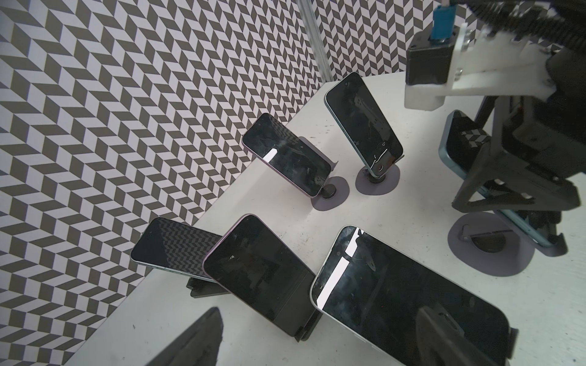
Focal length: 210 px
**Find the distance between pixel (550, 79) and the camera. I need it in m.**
0.125

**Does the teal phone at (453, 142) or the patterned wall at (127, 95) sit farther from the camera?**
patterned wall

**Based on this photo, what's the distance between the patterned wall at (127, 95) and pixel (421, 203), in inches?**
23.8

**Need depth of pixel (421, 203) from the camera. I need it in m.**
0.334

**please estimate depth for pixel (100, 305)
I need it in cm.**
46.3

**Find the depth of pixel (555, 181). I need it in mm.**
133

